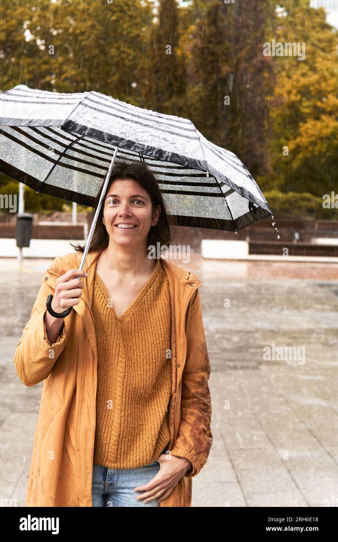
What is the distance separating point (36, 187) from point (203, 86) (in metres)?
24.0

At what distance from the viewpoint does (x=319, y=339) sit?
965 cm

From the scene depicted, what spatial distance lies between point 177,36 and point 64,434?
28698 mm

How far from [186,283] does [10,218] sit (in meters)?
29.2

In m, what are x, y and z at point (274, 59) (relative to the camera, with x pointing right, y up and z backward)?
(5.31, 10.67, -32.84)

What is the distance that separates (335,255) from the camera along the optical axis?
24.2 m

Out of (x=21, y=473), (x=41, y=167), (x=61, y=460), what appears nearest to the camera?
(x=61, y=460)

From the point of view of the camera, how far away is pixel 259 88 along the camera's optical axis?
102ft

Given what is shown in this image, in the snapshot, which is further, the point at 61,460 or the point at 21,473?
the point at 21,473

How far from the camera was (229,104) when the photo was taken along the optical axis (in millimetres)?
25234

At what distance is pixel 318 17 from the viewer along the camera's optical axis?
37.5 metres

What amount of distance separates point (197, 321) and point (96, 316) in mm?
424

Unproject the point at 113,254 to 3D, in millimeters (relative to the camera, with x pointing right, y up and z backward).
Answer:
(-217, 65, -2549)

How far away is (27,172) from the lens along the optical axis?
3.12 meters

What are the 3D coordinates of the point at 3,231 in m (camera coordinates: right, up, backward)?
(-6.06, 1.47, -23.97)

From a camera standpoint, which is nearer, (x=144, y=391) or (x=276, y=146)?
(x=144, y=391)

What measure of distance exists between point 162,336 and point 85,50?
3183cm

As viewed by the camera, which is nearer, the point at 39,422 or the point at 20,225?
the point at 39,422

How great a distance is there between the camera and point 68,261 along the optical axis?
2.47 m

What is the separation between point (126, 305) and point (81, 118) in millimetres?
728

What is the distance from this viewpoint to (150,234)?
2.73m

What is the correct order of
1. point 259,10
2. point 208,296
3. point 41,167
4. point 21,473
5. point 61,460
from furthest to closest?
point 259,10 → point 208,296 → point 21,473 → point 41,167 → point 61,460

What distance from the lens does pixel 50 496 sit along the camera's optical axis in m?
2.34
